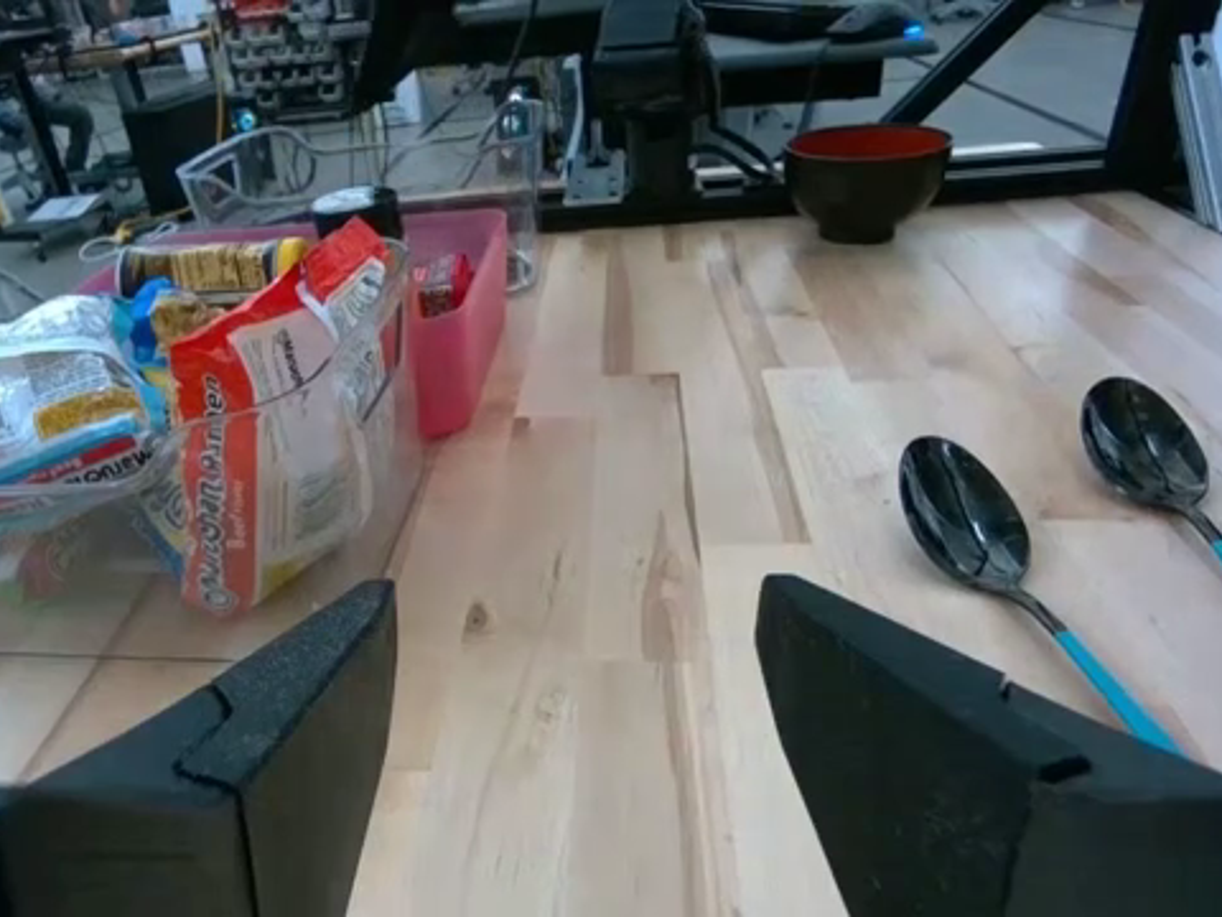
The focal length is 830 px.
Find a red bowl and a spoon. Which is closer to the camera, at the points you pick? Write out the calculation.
Red bowl: pixel (861, 169), depth ≈ 56.2 cm
Spoon: pixel (968, 531), depth ≈ 29.4 cm
Comparison: 29.4 < 56.2
Answer: spoon
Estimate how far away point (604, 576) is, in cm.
32.0
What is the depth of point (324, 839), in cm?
7.7
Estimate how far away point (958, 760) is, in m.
0.066
